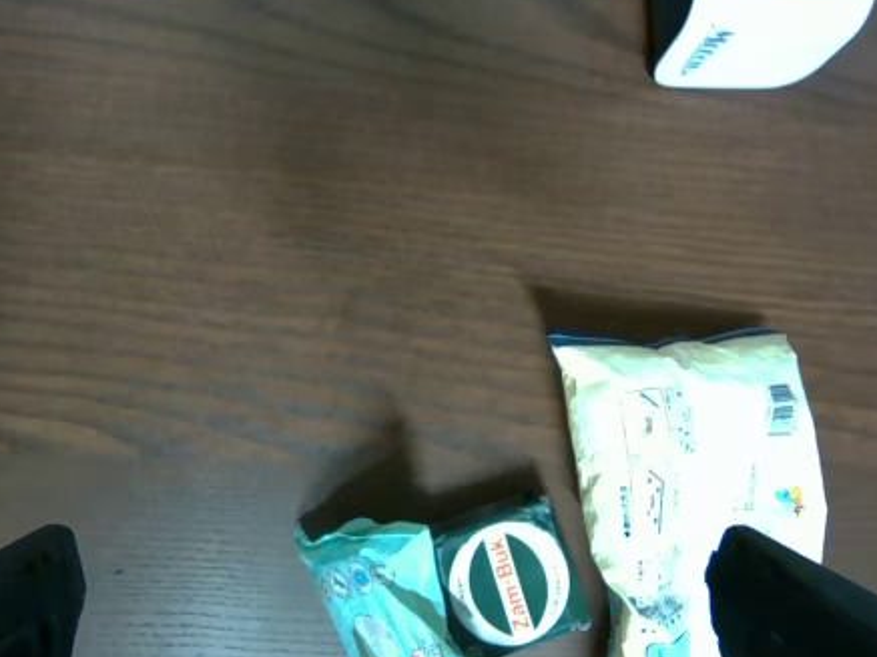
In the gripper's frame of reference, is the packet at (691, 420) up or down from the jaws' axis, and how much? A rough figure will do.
The gripper's vertical error to the packet at (691, 420), expressed in its own frame, is 0.08 m down.

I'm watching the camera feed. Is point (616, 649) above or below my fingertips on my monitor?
Point (616, 649) appears below the fingertips in the image.

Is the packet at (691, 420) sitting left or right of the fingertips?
Horizontally, the packet at (691, 420) is offset from the gripper to the right.

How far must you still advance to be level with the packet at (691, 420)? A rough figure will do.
For the fingertips to be even with the packet at (691, 420), the arm must advance 0.16 m.

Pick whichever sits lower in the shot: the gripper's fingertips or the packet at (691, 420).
In the shot, the gripper's fingertips appear lower than the packet at (691, 420).

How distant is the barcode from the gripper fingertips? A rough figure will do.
The separation between the fingertips and the barcode measures 0.27 m.

